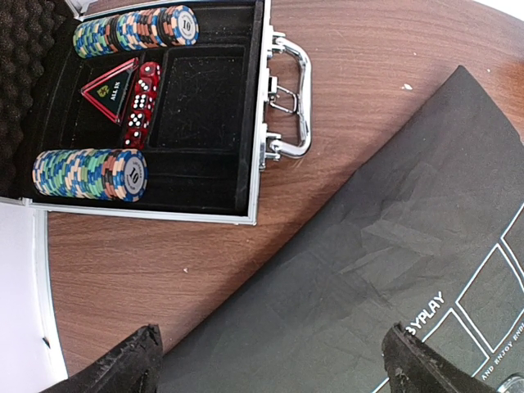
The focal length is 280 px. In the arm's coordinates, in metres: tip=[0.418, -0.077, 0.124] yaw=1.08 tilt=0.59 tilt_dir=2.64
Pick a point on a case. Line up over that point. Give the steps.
Case: at (210, 146)
Going straight down, the gripper lands at: (273, 298)
Offset right in the image ≈ -0.049 m
Offset up in the image ≈ 0.115 m
Image right, in the arm's axes = (cos(yaw), sin(yaw)) = (cos(1.08), sin(1.08)) = (0.471, 0.882)
Image up, in the arm's axes = (-sin(yaw), cos(yaw)) = (-0.882, 0.471)
Move = offset right × image right + offset up × image up = -0.049 × (0.471, 0.882) + 0.115 × (-0.882, 0.471) = (-0.125, 0.011) m
Target = tip + move = (0.418, -0.077) + (-0.125, 0.011) = (0.293, -0.066) m
Length of the move = √((-0.125)² + 0.011²) = 0.125 m
Lined up to begin with (within 0.02 m)? 0.125 ≥ 0.02, so no
